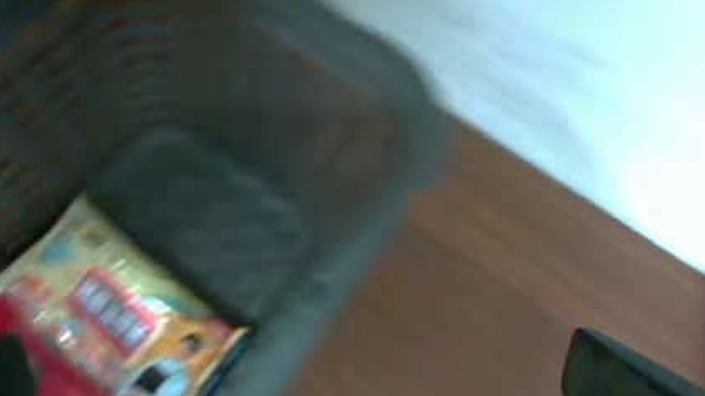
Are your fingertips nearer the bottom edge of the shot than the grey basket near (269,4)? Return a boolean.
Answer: true
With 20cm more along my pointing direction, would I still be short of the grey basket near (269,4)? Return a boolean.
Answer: true
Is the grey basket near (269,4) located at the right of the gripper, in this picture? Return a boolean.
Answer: false
